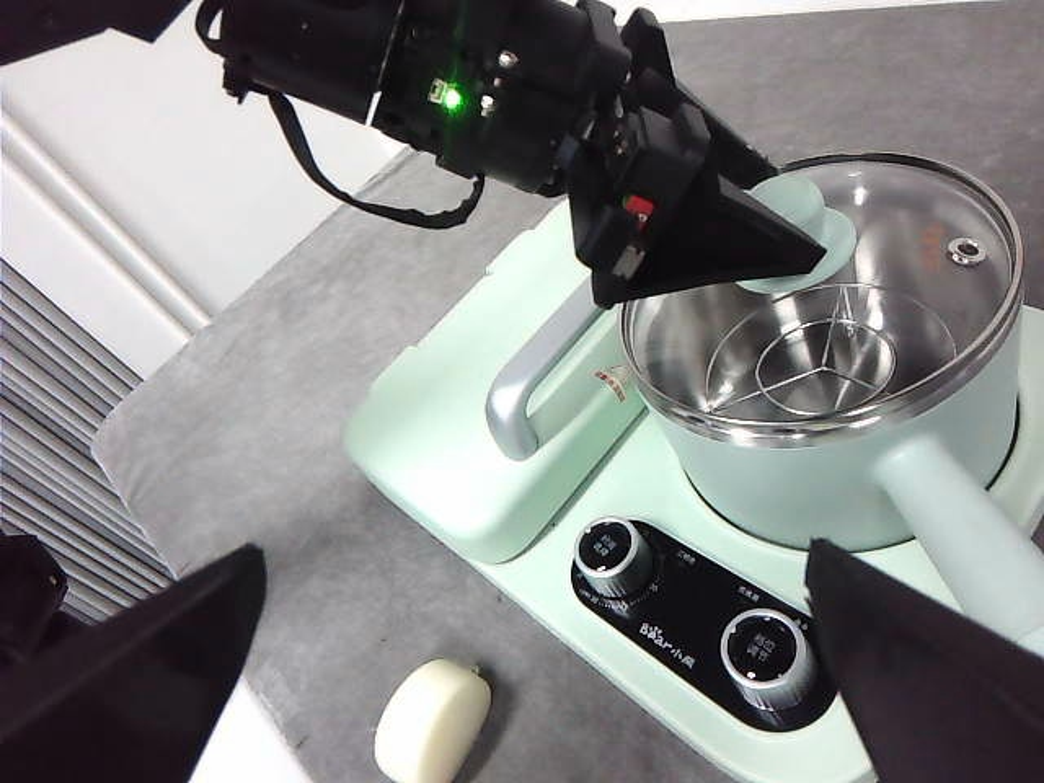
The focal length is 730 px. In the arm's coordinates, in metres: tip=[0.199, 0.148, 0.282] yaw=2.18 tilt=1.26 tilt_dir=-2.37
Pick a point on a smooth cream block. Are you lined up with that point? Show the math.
Smooth cream block: pixel (433, 718)
Spot straight below the gripper: below the picture
Gap right in the picture ≈ -0.159 m
Gap up in the picture ≈ 0.095 m
Picture right, in the arm's axes = (cos(yaw), sin(yaw)) = (cos(2.18), sin(2.18)) = (-0.572, 0.820)
Picture up, in the arm's axes = (-sin(yaw), cos(yaw)) = (-0.820, -0.572)
Move = gap right · picture right + gap up · picture up = -0.159 · (-0.572, 0.820) + 0.095 · (-0.820, -0.572) = (0.013, -0.185) m
New position = tip + move = (0.199, 0.148) + (0.013, -0.185) = (0.212, -0.037) m
Length of the move = √(0.013² + (-0.185)²) = 0.185 m
Lined up (within 0.02 m)? 0.185 ≥ 0.02, so no
